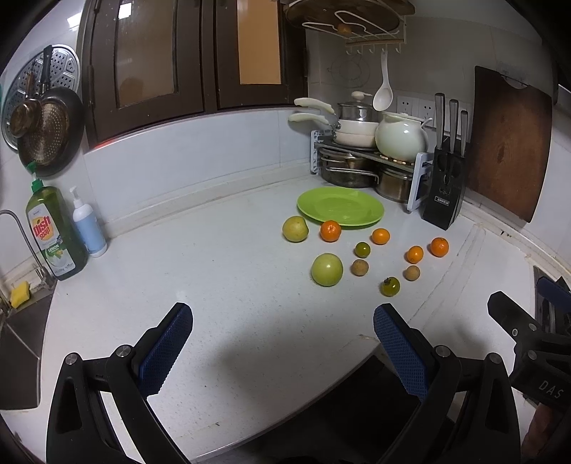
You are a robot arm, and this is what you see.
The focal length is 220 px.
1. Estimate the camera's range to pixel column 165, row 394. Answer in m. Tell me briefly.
Its depth is about 0.187 meters.
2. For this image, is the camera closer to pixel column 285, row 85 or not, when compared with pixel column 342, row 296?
Nope
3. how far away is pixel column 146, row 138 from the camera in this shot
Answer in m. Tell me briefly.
0.440 meters.
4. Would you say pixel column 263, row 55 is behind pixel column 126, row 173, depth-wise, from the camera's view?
Yep
